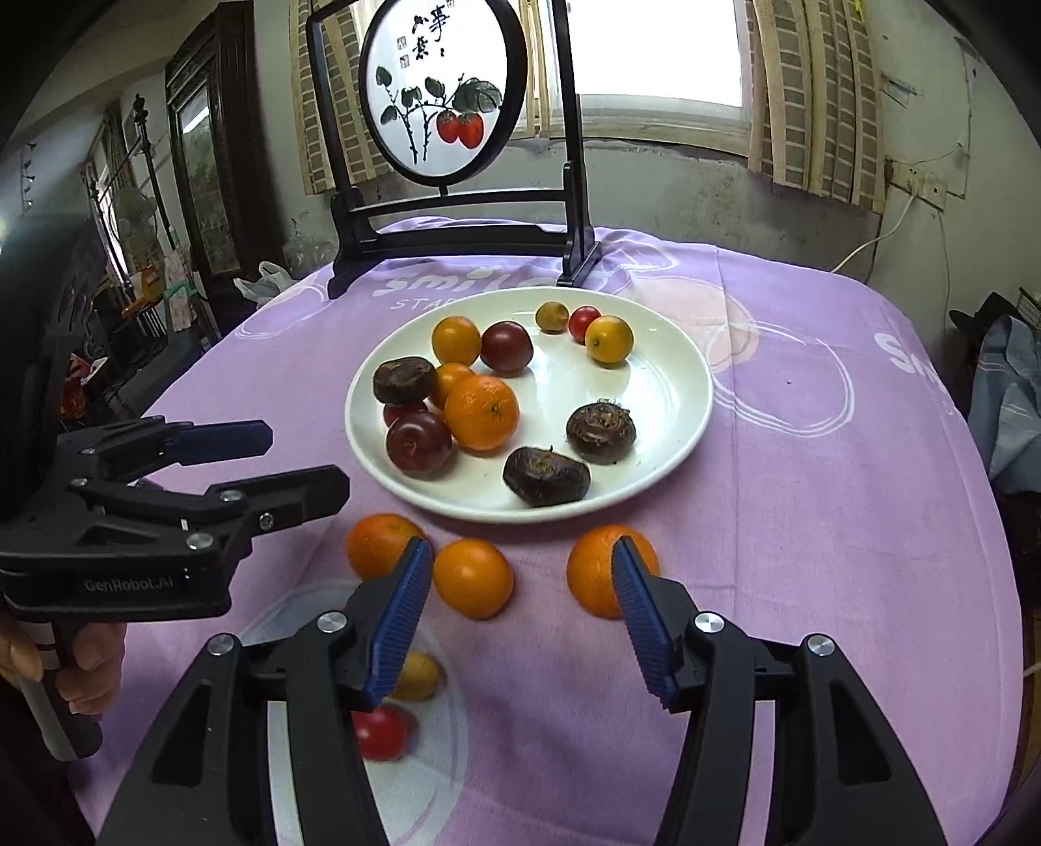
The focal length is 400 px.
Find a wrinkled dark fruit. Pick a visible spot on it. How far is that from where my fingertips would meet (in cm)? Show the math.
Where the fingertips would meet: pixel (526, 553), depth ≈ 12.9 cm
Wrinkled dark fruit: pixel (602, 430), depth ≈ 22.8 cm
Forward = object depth − fingertip depth = 22.8 − 12.9 = 9.9 cm
Right of the fingertips ≈ 4.5 cm
Down from the fingertips ≈ -4.4 cm
Total distance = √(forward² + right² + down²) = √(9.9² + 4.5² + (-4.4)²) = 11.7 cm
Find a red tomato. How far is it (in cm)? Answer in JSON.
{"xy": [381, 733], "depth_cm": 12.7}
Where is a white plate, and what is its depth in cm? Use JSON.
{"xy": [663, 383], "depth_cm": 28.2}
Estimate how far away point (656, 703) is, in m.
0.14
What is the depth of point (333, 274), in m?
0.54
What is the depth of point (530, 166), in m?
0.89
